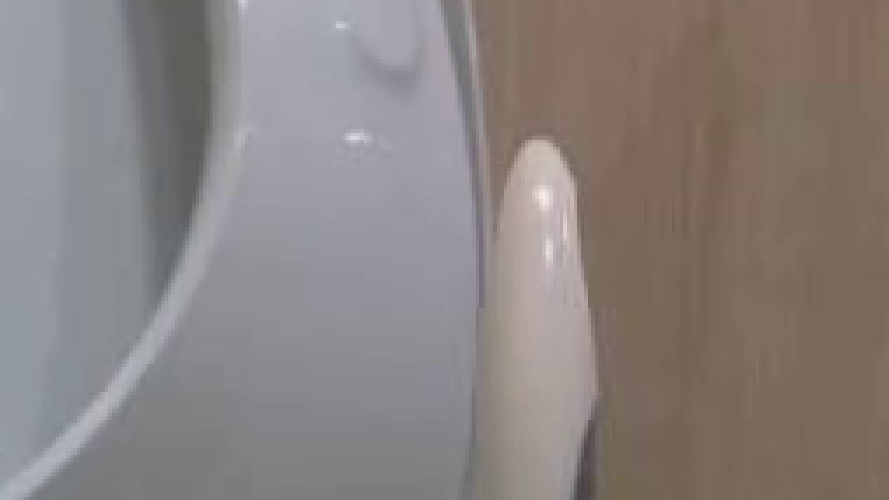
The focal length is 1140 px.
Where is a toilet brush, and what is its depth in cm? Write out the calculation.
Location: (533, 428)
Opposite edges: (478, 445), (597, 451)
Span in the image = √((597 - 478)² + (451 - 445)²) = 119 px
Actual span ≈ 2.1 cm
Distance = focal length · actual span / span in the image = 1140 · 2.1 / 119 = 20.1 cm
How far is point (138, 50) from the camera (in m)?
0.328
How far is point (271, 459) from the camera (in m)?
0.272
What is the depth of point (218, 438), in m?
0.262
